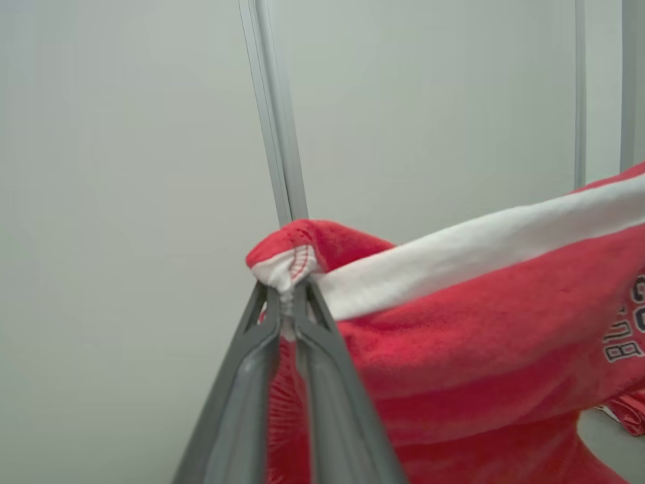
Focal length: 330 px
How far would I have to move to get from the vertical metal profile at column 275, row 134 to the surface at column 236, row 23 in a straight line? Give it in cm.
20.5 centimetres
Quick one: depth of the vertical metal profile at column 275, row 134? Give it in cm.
66.3 centimetres
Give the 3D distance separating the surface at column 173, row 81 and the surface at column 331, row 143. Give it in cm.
33.6 centimetres
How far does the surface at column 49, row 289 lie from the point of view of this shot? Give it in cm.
47.9 centimetres
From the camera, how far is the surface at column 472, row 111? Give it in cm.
91.2 centimetres
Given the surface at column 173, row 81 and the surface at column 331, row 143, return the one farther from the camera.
the surface at column 331, row 143
